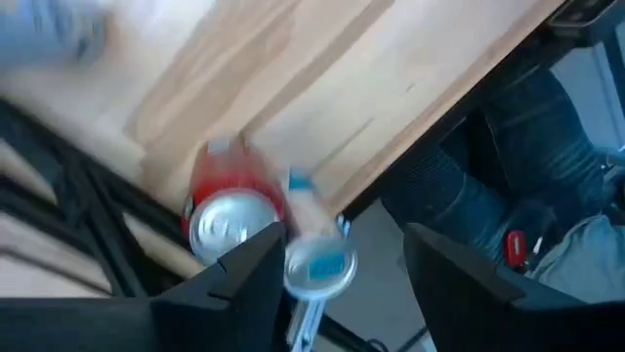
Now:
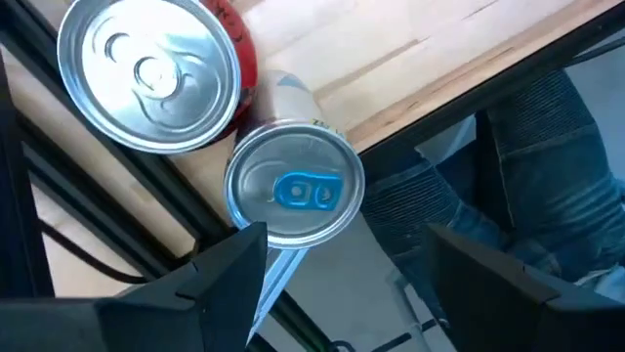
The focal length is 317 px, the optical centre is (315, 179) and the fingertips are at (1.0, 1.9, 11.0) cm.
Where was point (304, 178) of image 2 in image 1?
[322, 261]
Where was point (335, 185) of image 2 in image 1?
[340, 259]
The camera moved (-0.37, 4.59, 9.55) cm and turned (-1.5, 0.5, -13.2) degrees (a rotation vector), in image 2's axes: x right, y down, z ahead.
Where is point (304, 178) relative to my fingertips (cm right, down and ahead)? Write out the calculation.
Match in image 1: (322, 261)
Lens distortion: small
Without the rotation = (322, 261) rotated by (1.5, -0.5, 13.2) degrees = (301, 251)
Parallax in y = 251 − 178 = 73 px
Pixels from centre = 251 − 179 = 72 px
Depth = (focal length × move down − pixels from centre × move ahead) / parallax = (317 × 4.59 − 72 × 9.55) / 73 = (1455.03 − 687.6) / 73 = 767.43 / 73 = 10.5 cm
Right of the camera = (x − centre x) × depth / focal length = (304 − 315) × 10.5 / 317 = -0.4 cm
Down from the camera = (y − centre y) × depth / focal length = (178 − 179) × 10.5 / 317 = 0.0 cm
From the fingertips = (right, down, depth) − fingertips = (-0.4, 0.0, 10.5) − (1.0, 1.9, 11.0) = (-1.4, -1.9, -0.5) cm
Would the fingertips close on that exact spot? no
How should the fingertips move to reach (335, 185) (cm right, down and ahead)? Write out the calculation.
Match in image 1: (340, 259)
Lens distortion: small
Without the rotation = (340, 259) rotated by (1.5, -0.5, 13.2) degrees = (319, 254)
Parallax in y = 254 − 185 = 69 px
Pixels from centre = 254 − 179 = 75 px
Depth = (focal length × move down − pixels from centre × move ahead) / parallax = (317 × 4.59 − 75 × 9.55) / 69 = (1455.03 − 716.25) / 69 = 738.78 / 69 = 10.7 cm
Right of the camera = (x − centre x) × depth / focal length = (335 − 315) × 10.7 / 317 = 0.7 cm
Down from the camera = (y − centre y) × depth / focal length = (185 − 179) × 10.7 / 317 = 0.2 cm
From the fingertips = (right, down, depth) − fingertips = (0.7, 0.2, 10.7) − (1.0, 1.9, 11.0) = (-0.3, -1.7, -0.3) cm
Would the fingertips close on that exact spot? maybe
